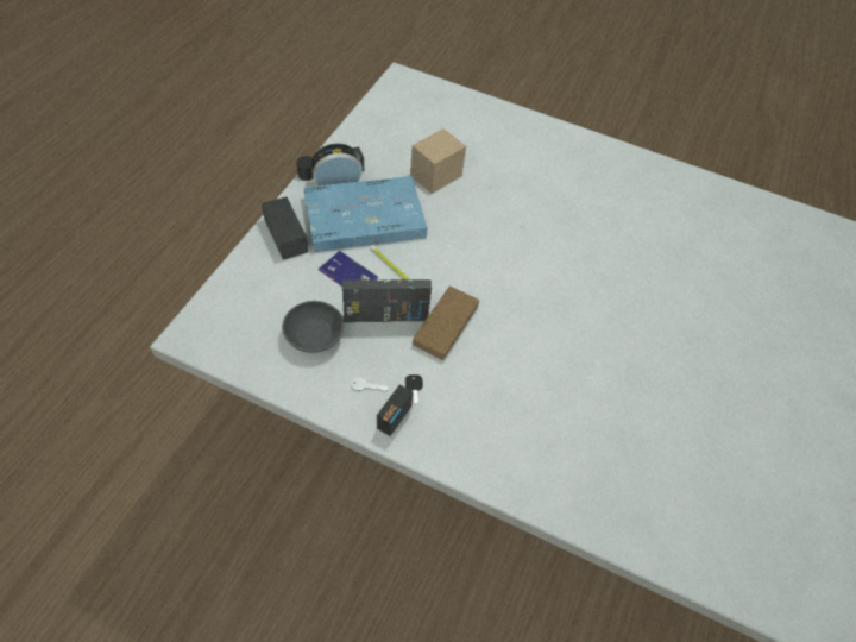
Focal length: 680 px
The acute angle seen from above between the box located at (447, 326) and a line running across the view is 61 degrees.
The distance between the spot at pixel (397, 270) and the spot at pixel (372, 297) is 11.9 centimeters.
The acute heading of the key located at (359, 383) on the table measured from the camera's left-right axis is 10 degrees.
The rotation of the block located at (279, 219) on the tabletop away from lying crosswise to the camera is 64 degrees.
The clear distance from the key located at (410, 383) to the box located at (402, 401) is 0.6 centimeters.
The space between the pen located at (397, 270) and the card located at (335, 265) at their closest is 2.7 centimeters.
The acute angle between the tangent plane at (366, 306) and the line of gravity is 0 degrees.
